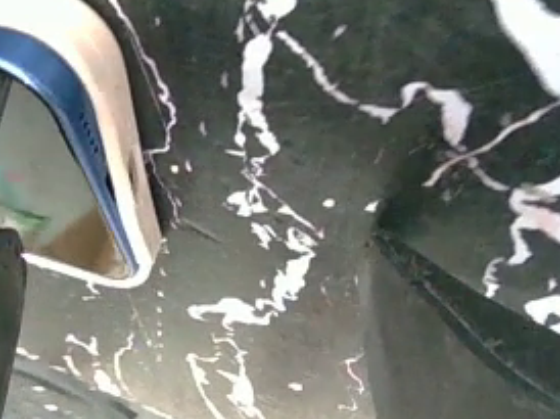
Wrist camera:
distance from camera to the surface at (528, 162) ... 13 centimetres
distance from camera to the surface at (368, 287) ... 14 centimetres
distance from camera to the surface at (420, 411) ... 11 centimetres
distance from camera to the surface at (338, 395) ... 20 centimetres
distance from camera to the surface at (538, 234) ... 14 centimetres
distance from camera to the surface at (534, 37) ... 11 centimetres
